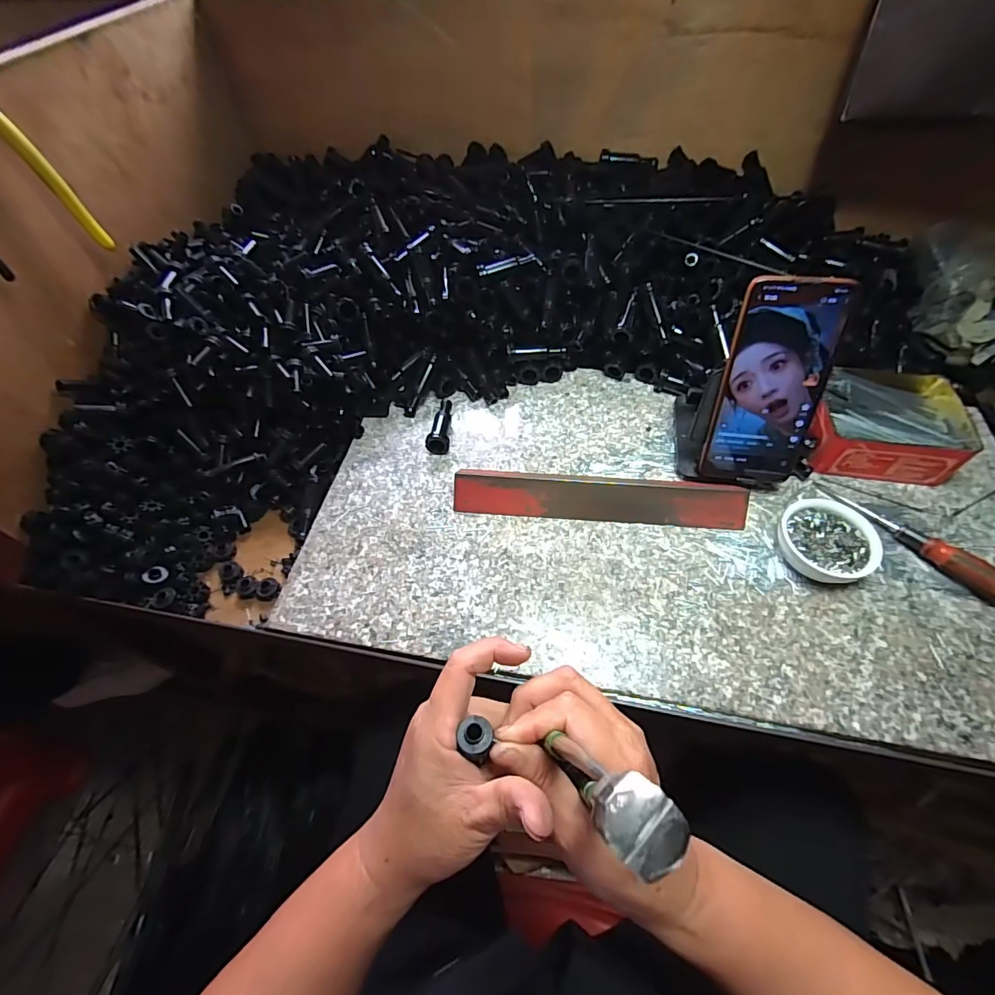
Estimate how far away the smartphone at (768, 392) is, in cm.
38.3
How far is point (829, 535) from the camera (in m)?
0.377
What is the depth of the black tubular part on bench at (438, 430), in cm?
48.3
